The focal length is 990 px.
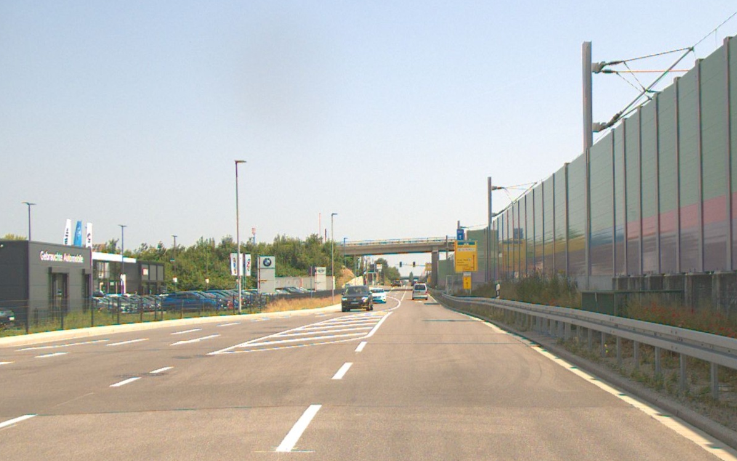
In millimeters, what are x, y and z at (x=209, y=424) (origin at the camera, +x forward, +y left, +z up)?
(10218, 1616, -1882)

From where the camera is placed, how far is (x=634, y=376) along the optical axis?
14078mm

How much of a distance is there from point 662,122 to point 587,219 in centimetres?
1136

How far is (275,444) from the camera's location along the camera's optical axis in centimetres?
887

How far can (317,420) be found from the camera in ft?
33.7

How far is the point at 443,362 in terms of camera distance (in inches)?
712

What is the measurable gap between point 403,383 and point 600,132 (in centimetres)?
2548

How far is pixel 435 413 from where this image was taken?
35.2 ft

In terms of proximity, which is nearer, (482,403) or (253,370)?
(482,403)

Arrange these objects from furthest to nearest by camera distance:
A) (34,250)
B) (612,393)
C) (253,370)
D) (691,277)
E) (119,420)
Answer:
(34,250), (691,277), (253,370), (612,393), (119,420)

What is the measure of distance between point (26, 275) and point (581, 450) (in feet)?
149

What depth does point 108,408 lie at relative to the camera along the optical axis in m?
12.3

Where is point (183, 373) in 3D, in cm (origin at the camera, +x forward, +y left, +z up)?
(1654, 302, -225)

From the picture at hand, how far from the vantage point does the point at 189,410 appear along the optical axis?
38.0 ft

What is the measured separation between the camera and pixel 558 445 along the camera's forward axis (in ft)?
28.7

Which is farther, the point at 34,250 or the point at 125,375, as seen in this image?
the point at 34,250

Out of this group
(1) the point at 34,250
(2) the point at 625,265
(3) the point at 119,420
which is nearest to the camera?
(3) the point at 119,420

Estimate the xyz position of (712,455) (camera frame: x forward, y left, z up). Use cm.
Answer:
(811, -289, -180)

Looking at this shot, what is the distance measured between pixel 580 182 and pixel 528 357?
2119 centimetres

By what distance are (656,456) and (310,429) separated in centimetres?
333

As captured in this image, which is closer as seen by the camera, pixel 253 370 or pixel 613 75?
pixel 253 370

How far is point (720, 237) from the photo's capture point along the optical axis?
2086cm

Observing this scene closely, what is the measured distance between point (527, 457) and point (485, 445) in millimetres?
619
